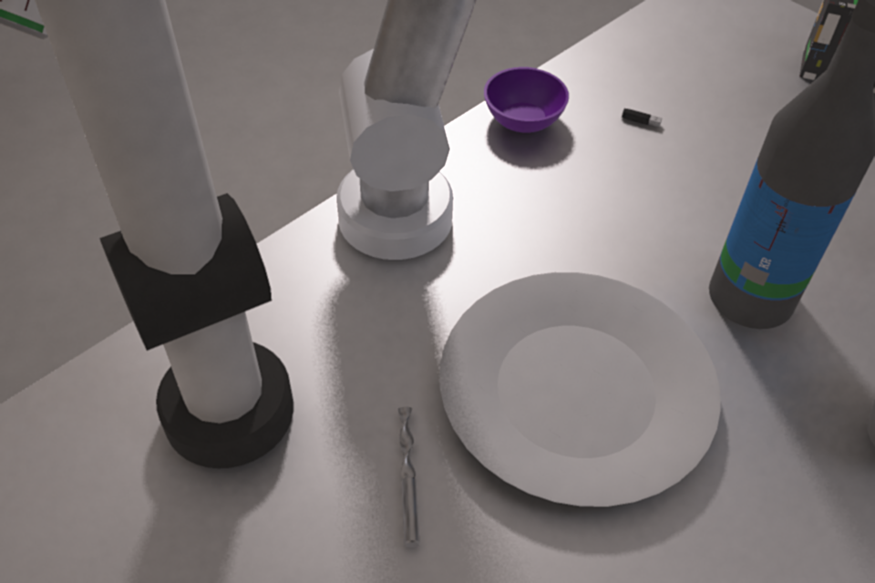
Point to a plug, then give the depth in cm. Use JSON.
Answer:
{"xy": [641, 117], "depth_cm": 95.1}

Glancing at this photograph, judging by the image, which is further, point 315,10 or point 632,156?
point 315,10

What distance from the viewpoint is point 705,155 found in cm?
92.8

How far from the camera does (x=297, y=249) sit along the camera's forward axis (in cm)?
83.7

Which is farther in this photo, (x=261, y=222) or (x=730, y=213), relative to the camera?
(x=261, y=222)

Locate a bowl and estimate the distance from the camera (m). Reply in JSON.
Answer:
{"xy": [526, 98], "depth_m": 0.971}

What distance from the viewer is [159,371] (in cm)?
74.8

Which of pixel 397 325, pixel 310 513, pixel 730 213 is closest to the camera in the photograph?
pixel 310 513

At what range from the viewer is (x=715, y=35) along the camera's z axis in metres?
1.062

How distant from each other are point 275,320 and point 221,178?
1188 mm

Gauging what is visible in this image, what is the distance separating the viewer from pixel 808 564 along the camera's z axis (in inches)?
25.66

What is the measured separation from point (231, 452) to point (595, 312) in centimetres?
32.6

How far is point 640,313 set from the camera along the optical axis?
2.550ft

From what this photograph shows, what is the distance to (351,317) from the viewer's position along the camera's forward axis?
78.7 cm

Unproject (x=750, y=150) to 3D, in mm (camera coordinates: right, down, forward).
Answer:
(322, -145, 934)

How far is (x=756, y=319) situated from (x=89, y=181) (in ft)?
4.960

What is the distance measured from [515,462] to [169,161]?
0.343 m

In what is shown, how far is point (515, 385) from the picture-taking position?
0.740 m

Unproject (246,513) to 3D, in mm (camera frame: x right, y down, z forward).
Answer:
(-141, 164, 669)
